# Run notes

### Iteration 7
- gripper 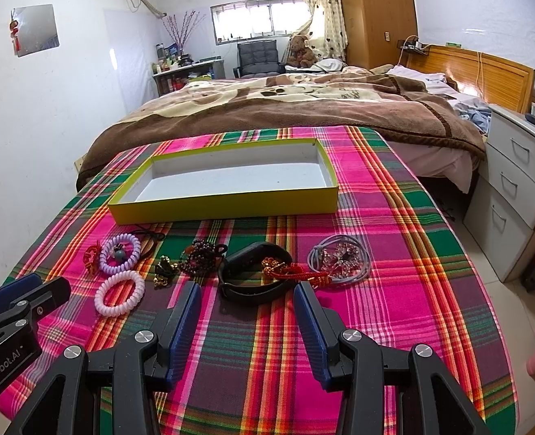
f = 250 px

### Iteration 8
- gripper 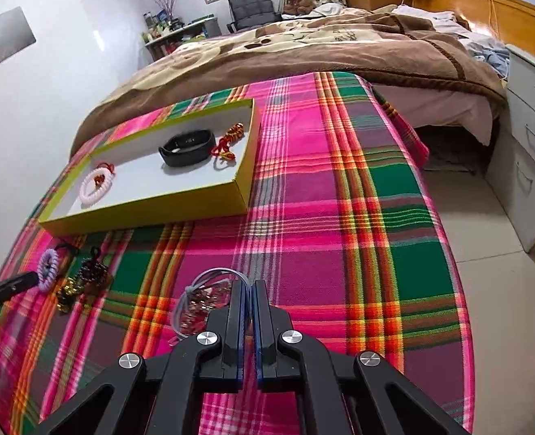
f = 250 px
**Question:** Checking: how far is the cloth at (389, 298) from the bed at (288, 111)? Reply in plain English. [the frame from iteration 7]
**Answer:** Around 0.804 m.

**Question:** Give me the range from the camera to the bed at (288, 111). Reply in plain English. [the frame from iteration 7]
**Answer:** It's about 0.847 m away.

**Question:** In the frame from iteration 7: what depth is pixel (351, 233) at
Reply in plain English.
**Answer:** Approximately 0.243 m.

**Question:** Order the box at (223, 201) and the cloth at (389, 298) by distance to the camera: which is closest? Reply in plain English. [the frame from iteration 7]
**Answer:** The cloth is closest.

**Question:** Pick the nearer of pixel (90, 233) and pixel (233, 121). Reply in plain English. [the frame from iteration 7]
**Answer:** The closer one is pixel (90, 233).

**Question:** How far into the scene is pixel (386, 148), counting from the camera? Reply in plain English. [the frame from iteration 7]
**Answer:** Maybe 0.404 m.

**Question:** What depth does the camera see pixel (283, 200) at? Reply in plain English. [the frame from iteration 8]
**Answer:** Roughly 0.189 m from the viewpoint.

